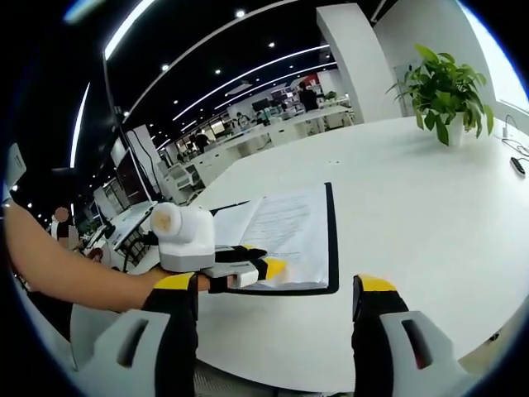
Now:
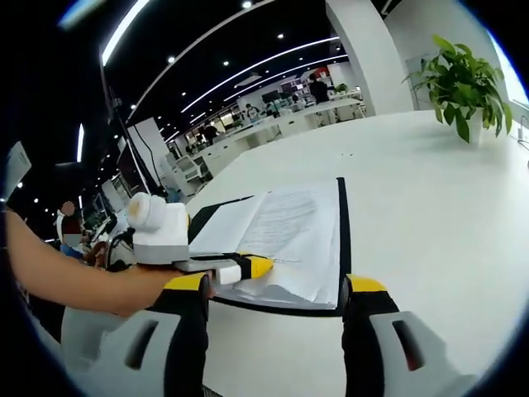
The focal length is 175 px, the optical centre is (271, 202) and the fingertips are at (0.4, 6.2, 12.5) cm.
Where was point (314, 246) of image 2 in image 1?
[307, 241]
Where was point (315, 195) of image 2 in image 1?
[307, 199]
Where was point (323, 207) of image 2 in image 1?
[315, 209]
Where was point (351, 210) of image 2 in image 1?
[338, 212]
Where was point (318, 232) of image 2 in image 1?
[312, 232]
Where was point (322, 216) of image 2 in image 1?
[315, 217]
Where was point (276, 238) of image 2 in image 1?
[273, 235]
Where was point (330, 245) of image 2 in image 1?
[321, 240]
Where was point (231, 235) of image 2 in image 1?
[232, 234]
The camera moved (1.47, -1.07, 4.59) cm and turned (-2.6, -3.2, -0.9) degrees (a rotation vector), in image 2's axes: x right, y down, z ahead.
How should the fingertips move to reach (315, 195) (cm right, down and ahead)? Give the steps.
Match in image 1: (307, 199)
Lens distortion: small
Corrected for the turn = (307, 199) rotated by (2.6, 3.2, 0.9) degrees = (317, 192)
Shift in y = 192 - 195 = -3 px, too small to triangulate
Depth by eye ~ 36.6 cm
Right of the camera ~ 9.4 cm
Down from the camera ~ -1.6 cm
From the fingertips = (right, down, depth) - fingertips = (9.4, -1.6, 36.6) - (0.4, 6.2, 12.5) = (9.0, -7.8, 24.1) cm
Would the fingertips close on that exact spot? no
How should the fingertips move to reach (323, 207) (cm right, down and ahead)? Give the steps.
Match in image 1: (315, 209)
Lens distortion: small
Corrected for the turn = (315, 209) rotated by (2.6, 3.2, 0.9) degrees = (325, 202)
Shift in y = 202 - 207 = -5 px, too small to triangulate
Depth by eye ~ 32.1 cm
Right of the camera ~ 9.9 cm
Down from the camera ~ 0.8 cm
From the fingertips = (right, down, depth) - fingertips = (9.9, 0.8, 32.1) - (0.4, 6.2, 12.5) = (9.5, -5.4, 19.6) cm
Would the fingertips close on that exact spot? no
